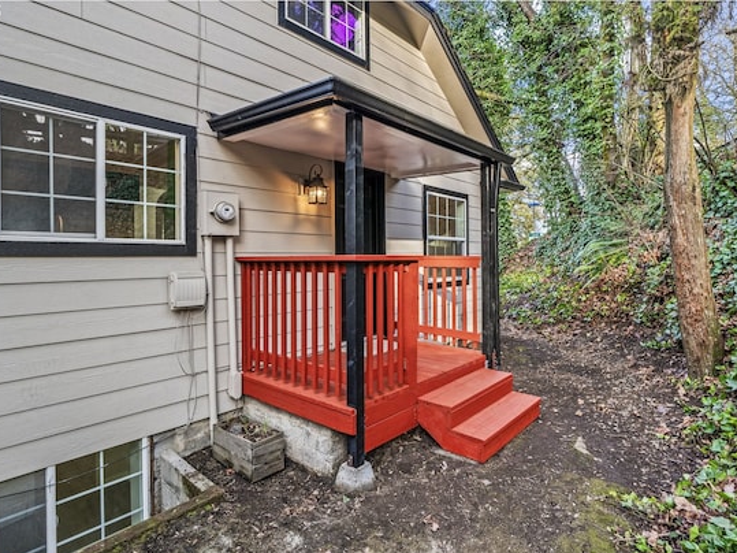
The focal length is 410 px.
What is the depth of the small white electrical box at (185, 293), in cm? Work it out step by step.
Edge pixels: (167, 291), (207, 291)
Actual size ≈ 31.1 cm
Apparent size = 207 − 167 = 40 px
Distance from the camera = focal length × actual size / apparent size = 410 × 31.1 / 40 = 318.8 cm
